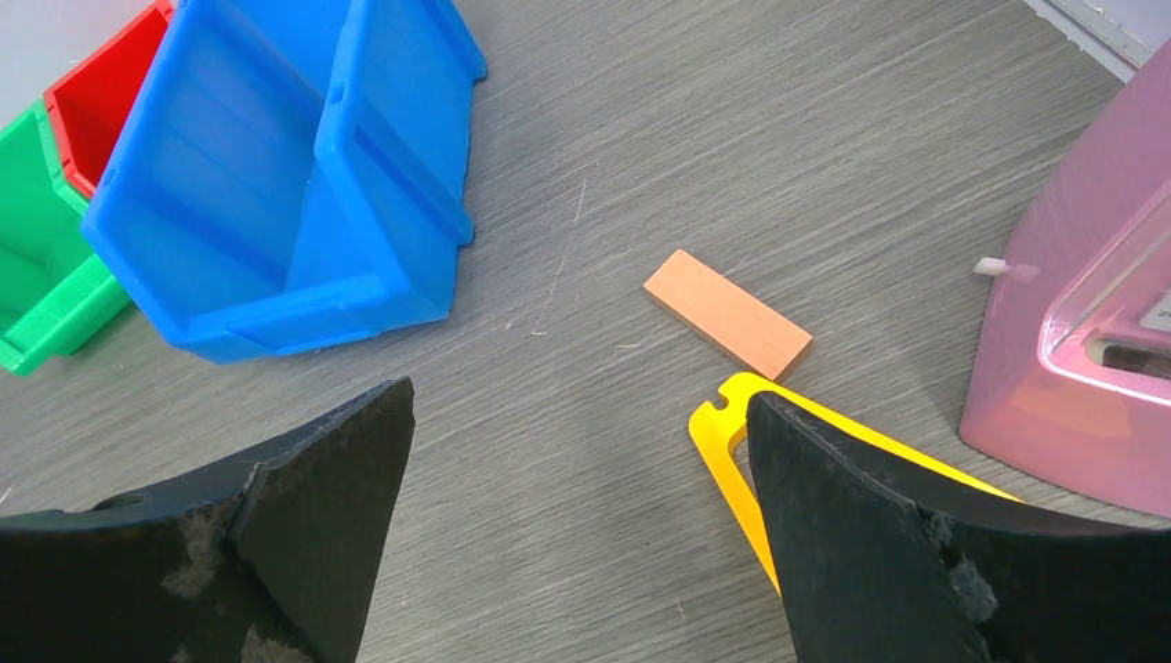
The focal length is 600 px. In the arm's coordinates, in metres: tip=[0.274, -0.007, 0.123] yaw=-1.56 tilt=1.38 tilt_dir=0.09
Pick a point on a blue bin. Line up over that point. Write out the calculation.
Blue bin: at (278, 224)
Where the gripper would land: (683, 495)
Error right in the image ≈ -0.246 m
Error up in the image ≈ 0.184 m
Image right, in the arm's axes = (cos(yaw), sin(yaw)) = (cos(-1.56), sin(-1.56)) = (0.011, -1.000)
Image up, in the arm's axes = (-sin(yaw), cos(yaw)) = (1.000, 0.011)
Move = error right · image right + error up · image up = -0.246 · (0.011, -1.000) + 0.184 · (1.000, 0.011) = (0.181, 0.248) m
New position = tip + move = (0.274, -0.007) + (0.181, 0.248) = (0.455, 0.241) m
Length of the move = √(0.181² + 0.248²) = 0.307 m
Lined up already (within 0.02 m)? 0.307 ≥ 0.02, so no
